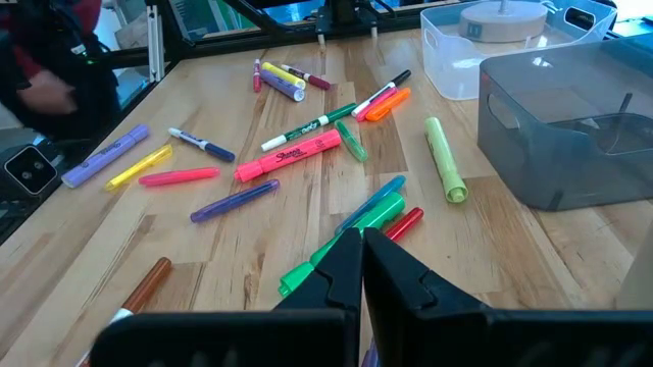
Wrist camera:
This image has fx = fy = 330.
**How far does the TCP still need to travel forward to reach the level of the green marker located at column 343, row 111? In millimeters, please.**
332 mm or so.

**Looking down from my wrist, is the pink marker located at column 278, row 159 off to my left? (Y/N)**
Y.

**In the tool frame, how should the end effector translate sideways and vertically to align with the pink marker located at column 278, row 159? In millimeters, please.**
To center the pink marker located at column 278, row 159 on the tool axis, the gripper moves 70 mm to the left and 43 mm down.

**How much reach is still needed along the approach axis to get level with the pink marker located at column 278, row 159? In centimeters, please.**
Roughly 24.1 cm.

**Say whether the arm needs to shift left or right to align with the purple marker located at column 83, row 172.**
Left, I think.

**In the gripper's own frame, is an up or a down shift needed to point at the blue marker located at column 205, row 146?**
To aim directly at the blue marker located at column 205, row 146, the end effector must shift, in its own frame, down.

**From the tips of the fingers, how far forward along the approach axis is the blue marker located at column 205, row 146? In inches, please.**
Around 11.5 in to go.

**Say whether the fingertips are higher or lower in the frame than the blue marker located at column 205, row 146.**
In the frame, the fingertips appear lower than the blue marker located at column 205, row 146.

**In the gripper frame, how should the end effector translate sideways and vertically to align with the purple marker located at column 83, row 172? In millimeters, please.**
Move 303 mm to the left and 66 mm down.

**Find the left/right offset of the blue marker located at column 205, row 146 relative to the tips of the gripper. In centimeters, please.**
16.6 cm to the left, more or less.

